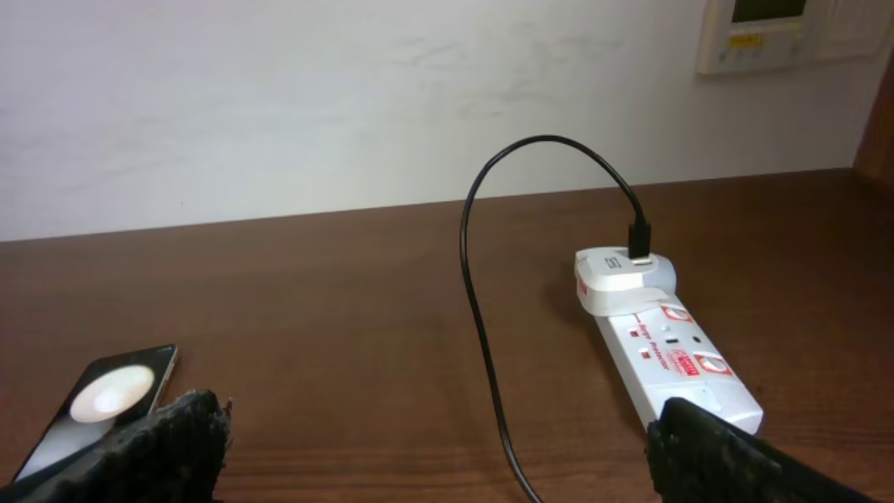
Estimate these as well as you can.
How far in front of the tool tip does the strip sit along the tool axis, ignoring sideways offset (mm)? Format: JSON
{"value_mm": 171}
